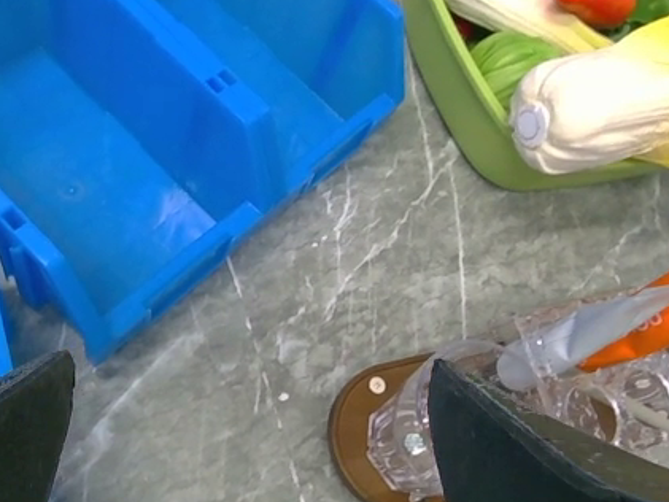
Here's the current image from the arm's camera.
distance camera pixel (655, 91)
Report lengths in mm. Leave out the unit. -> 441
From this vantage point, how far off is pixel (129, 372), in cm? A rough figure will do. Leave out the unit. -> 39
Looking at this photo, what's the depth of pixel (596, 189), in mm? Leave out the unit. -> 611
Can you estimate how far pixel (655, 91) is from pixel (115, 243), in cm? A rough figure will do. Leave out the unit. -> 38
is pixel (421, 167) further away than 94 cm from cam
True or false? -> false
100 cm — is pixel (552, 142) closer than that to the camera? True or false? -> true
